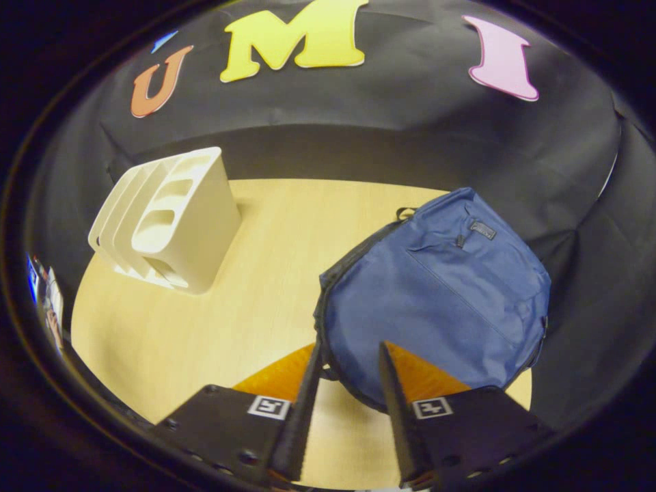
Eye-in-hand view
deeper of the surface at (395,411) and the surface at (419,106): surface at (419,106)
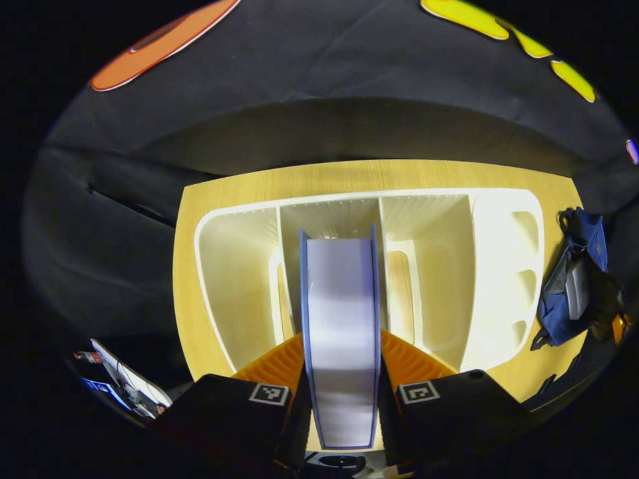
deeper of the surface at (359,92) and the surface at (460,205): surface at (359,92)
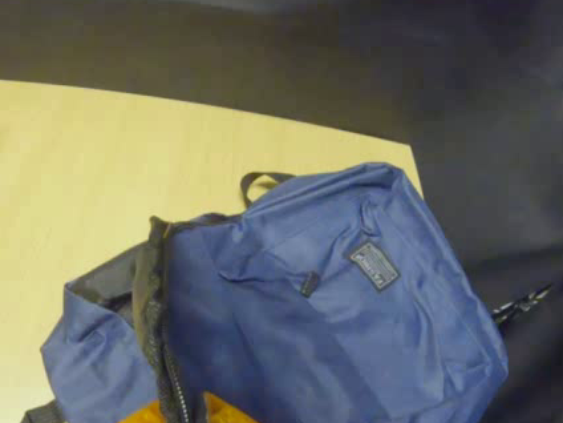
deeper of the surface at (9,224) and the surface at (509,212): surface at (509,212)
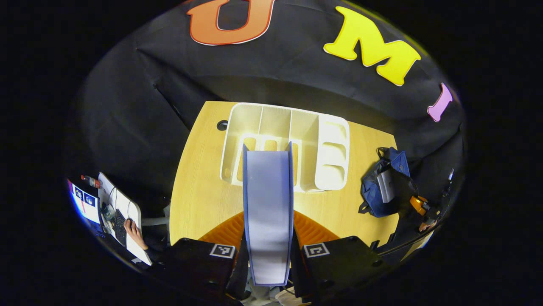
deeper of the surface at (332,135) and the surface at (242,242): surface at (332,135)
